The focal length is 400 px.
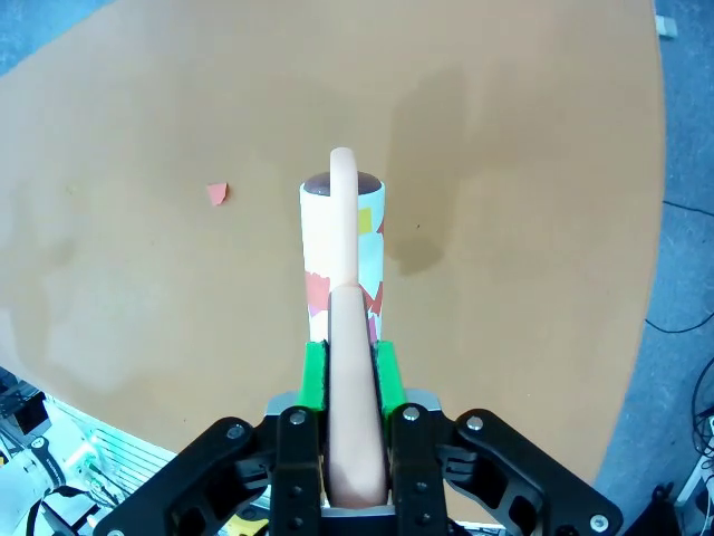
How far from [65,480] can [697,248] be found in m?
1.78

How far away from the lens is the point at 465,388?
32.0 centimetres

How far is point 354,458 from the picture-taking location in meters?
0.10

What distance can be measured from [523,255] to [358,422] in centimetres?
21.3

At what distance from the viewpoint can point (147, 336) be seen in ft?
1.43

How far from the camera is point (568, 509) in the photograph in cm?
7.2

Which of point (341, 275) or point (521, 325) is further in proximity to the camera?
point (521, 325)

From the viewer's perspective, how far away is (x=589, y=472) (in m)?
0.30

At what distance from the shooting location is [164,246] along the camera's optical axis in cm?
38.7

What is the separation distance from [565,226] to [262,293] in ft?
0.85

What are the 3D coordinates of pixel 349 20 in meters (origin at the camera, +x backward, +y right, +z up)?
(-0.267, -0.006, 0.196)

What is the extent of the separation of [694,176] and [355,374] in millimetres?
1231

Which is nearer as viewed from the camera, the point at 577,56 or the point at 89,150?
the point at 577,56

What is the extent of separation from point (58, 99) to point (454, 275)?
20.77 inches

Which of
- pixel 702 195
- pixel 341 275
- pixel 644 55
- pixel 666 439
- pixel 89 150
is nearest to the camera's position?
pixel 341 275

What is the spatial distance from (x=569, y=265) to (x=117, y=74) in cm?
47.6

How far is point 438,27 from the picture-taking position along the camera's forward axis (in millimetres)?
249

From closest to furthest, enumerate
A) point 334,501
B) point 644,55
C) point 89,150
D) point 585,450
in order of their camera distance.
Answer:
point 334,501 < point 644,55 < point 585,450 < point 89,150

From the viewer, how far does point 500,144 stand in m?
0.26

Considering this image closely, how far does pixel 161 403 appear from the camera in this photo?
1.522 feet

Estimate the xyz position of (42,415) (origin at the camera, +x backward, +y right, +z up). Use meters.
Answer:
(-1.794, -1.898, -0.839)

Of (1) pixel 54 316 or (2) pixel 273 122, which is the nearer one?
(2) pixel 273 122

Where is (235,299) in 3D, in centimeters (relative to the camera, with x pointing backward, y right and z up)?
(-37.3, -11.6, -2.2)
